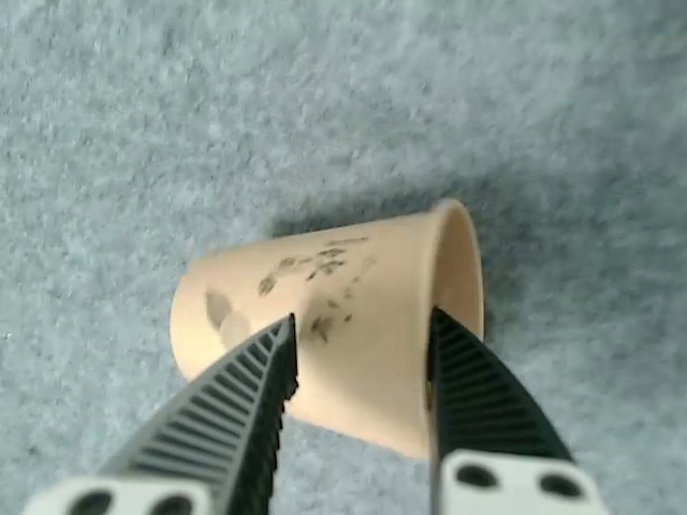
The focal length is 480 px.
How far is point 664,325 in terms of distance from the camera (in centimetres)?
15.5

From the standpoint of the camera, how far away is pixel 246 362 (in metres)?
0.108

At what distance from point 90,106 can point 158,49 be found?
4.2cm

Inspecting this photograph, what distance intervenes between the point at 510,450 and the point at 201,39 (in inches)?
7.78

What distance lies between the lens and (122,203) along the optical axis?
0.712 feet

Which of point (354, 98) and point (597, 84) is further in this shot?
point (354, 98)

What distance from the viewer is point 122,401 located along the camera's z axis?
0.712 feet

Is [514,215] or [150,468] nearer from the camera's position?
[150,468]

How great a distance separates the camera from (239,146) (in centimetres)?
20.0

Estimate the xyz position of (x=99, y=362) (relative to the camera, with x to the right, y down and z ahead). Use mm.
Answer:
(-110, 48, 221)

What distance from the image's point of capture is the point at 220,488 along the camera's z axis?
0.076 meters

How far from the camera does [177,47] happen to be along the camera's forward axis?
0.689ft

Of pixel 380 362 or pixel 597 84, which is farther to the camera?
pixel 597 84

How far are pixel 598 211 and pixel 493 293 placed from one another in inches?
1.69

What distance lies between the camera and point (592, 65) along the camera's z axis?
0.528 ft

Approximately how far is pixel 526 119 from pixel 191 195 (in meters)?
0.135

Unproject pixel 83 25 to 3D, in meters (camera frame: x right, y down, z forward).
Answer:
(-0.120, -0.108, 0.226)
